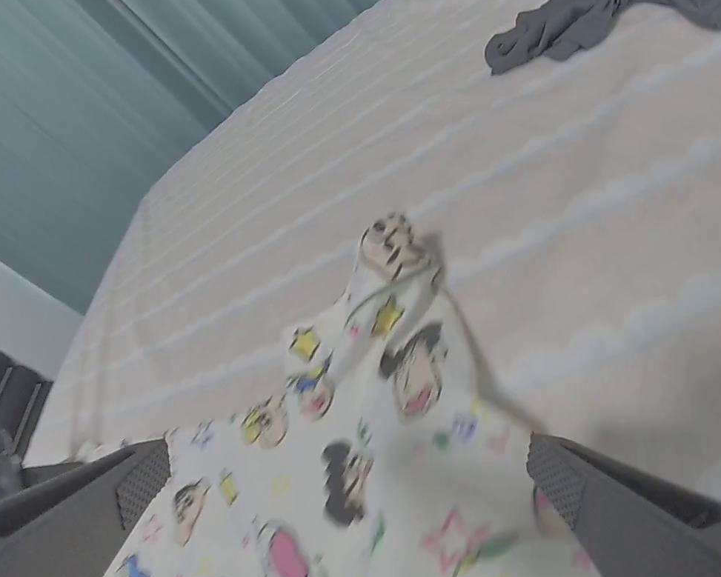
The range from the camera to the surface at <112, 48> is 41 inches.
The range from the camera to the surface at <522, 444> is 5 inches.
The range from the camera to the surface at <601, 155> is 8 inches.
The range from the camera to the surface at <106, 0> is 36 inches.
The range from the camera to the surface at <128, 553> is 10 inches.
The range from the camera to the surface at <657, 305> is 6 inches.
